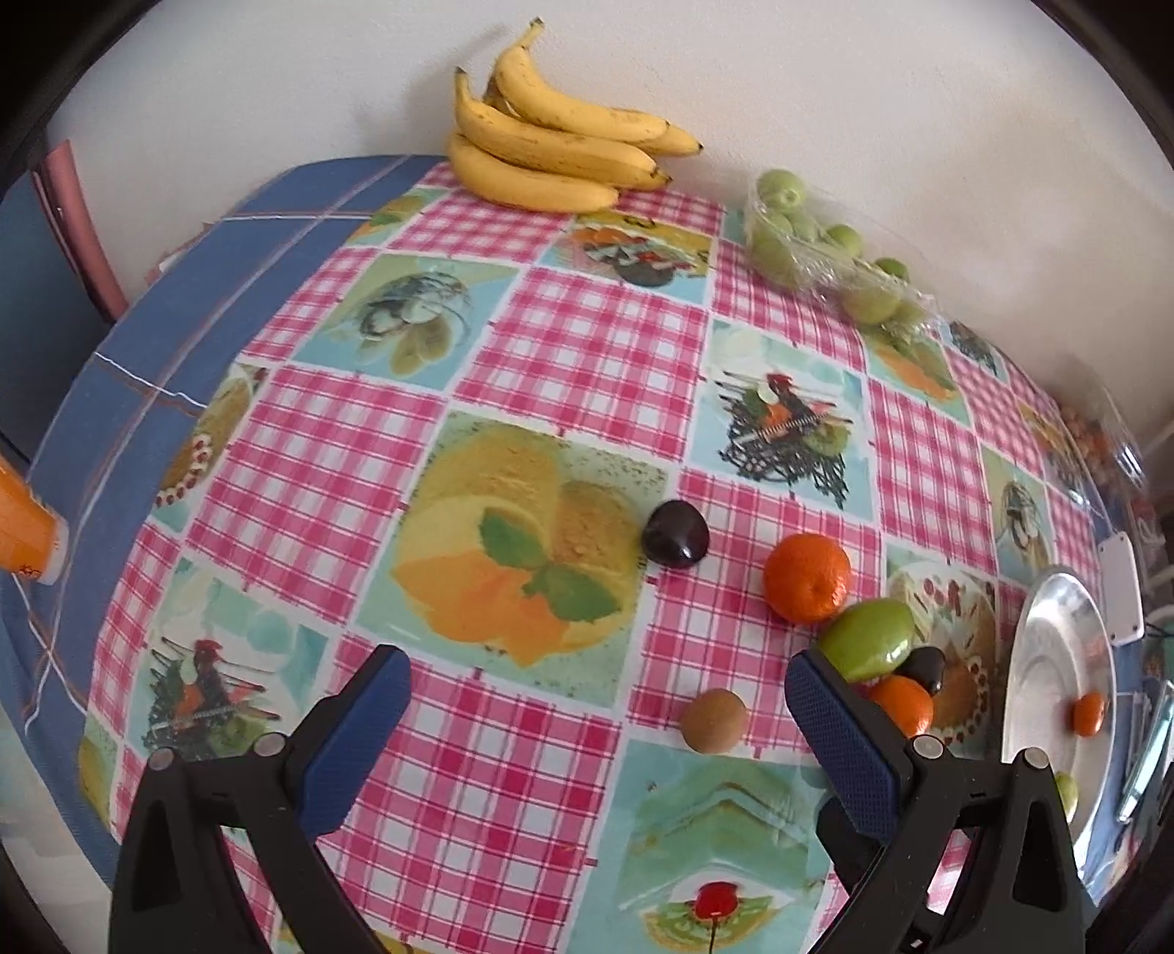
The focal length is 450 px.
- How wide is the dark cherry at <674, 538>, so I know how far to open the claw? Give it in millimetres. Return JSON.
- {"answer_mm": 29}
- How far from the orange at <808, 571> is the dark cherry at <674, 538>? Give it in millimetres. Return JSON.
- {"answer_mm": 59}
